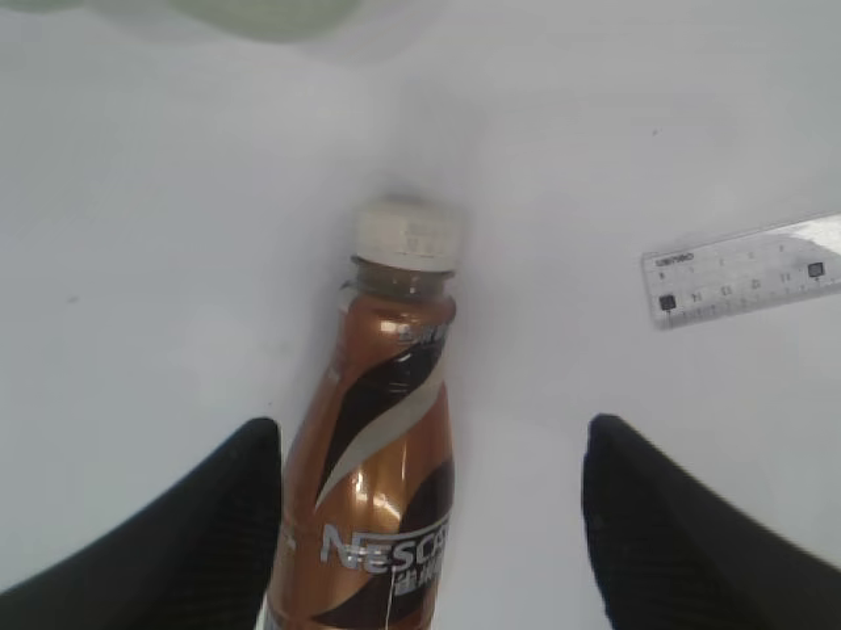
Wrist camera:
> How far is the white cap at (404, 232) in front of your fingers, counting only the gripper's forward direction (cm)?
approx. 8.1 centimetres
> Sideways move to line up with the white cap at (404, 232), please. (in cm)
left 0.8 centimetres
> Gripper-frame vertical error to the white cap at (404, 232) (cm)?
up 2.2 centimetres
